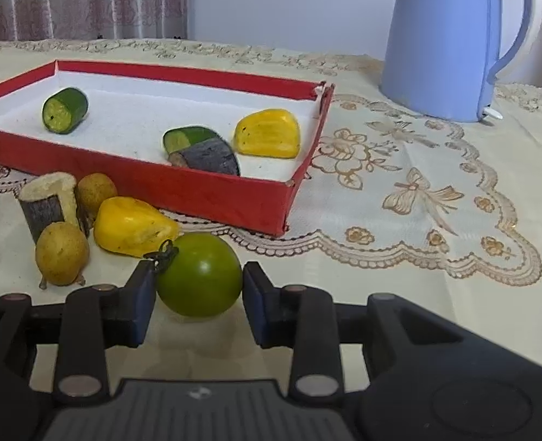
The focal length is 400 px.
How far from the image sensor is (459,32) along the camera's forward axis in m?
0.388

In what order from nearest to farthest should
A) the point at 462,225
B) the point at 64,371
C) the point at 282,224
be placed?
the point at 64,371
the point at 282,224
the point at 462,225

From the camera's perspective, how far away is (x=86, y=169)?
0.236 metres

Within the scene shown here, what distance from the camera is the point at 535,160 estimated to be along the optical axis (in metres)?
0.363

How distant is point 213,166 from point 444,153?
23.1 centimetres

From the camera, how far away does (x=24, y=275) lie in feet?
0.595

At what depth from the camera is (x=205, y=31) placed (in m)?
1.312

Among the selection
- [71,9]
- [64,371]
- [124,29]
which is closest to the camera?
[64,371]

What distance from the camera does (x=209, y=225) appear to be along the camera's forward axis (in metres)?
0.237

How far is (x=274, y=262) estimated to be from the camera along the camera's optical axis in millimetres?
217

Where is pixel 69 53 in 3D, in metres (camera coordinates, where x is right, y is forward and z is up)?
(-0.322, 0.556, 0.268)

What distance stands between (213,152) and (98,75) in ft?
0.841

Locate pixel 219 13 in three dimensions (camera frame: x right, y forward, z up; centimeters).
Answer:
(-15.8, 125.2, 70.4)

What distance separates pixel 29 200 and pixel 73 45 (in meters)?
0.555

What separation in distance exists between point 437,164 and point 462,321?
0.178 meters

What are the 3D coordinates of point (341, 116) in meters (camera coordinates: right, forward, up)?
(0.075, 0.402, 0.104)

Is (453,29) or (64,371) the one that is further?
(453,29)

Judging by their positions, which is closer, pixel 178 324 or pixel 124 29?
pixel 178 324

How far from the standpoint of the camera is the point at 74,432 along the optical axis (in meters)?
0.046

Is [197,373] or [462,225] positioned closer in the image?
[197,373]

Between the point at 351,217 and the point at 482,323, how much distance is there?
10.9 centimetres

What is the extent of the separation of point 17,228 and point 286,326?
0.640 ft

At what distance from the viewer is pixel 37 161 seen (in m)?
0.246
